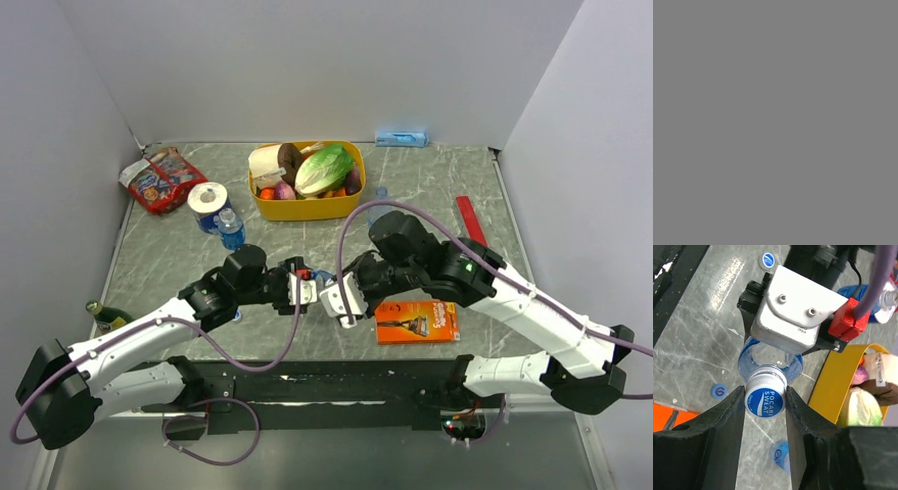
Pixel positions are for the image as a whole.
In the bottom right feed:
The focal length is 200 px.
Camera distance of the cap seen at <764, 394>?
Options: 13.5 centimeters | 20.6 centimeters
13.5 centimeters
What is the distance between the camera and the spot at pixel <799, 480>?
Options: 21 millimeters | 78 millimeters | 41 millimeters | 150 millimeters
78 millimeters
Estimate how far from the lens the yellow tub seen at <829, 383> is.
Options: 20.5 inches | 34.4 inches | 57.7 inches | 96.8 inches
20.5 inches
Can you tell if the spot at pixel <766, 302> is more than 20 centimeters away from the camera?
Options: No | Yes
No
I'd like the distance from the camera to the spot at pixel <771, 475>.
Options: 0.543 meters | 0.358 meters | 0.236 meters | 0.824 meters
0.543 meters
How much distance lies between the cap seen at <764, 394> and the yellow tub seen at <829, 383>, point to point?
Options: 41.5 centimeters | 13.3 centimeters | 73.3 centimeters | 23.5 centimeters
41.5 centimeters
